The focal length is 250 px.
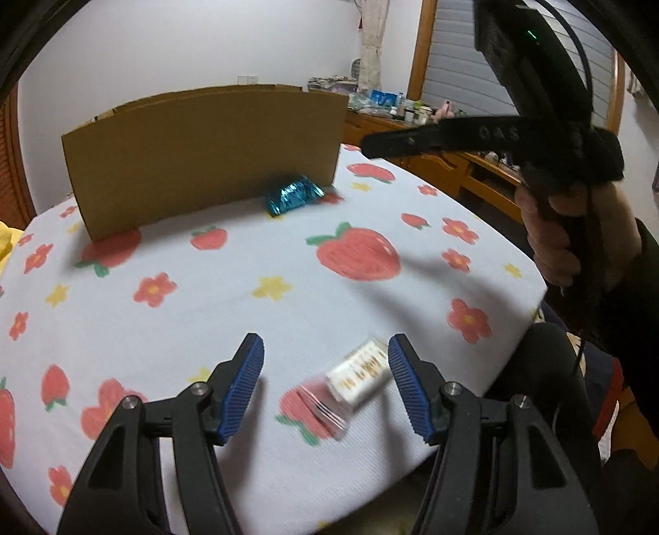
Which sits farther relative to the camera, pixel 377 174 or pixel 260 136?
pixel 377 174

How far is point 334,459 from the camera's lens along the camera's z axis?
0.327ft

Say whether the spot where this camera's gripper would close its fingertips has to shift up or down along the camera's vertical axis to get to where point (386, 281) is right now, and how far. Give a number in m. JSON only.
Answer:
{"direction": "up", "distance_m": 0.028}

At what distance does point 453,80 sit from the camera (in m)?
1.225

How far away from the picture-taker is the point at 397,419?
4.67 inches

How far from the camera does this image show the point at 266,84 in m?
0.358

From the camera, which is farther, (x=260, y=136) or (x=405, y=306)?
(x=260, y=136)

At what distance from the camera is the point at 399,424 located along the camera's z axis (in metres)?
0.117

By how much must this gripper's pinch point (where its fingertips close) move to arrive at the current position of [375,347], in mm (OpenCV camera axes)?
(29, 9, 14)

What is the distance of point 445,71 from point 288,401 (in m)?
2.078

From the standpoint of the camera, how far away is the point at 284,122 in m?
0.222

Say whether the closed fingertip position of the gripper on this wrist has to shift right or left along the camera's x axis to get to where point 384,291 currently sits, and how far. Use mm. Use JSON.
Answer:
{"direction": "right", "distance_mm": 44}

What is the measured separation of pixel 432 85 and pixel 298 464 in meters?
2.121

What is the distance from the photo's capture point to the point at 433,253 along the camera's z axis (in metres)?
0.241

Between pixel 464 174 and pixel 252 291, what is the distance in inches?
50.50

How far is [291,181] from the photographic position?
0.925 feet

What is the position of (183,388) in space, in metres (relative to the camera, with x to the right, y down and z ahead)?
(-0.080, 0.063, 0.112)

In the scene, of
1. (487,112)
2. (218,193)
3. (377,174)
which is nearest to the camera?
(218,193)

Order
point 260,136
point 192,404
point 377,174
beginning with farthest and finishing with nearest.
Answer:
point 377,174 → point 260,136 → point 192,404

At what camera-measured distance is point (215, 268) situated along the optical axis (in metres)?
0.183

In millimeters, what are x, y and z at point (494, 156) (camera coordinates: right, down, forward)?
(919, -641, 1057)

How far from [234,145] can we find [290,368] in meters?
0.206

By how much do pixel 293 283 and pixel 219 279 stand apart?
55 mm

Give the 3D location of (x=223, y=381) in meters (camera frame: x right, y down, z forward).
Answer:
(-0.038, 0.039, 0.080)

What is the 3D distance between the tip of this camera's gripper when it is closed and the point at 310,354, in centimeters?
2.1

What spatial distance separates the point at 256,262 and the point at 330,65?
2.397 metres

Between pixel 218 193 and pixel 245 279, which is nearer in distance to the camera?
pixel 245 279
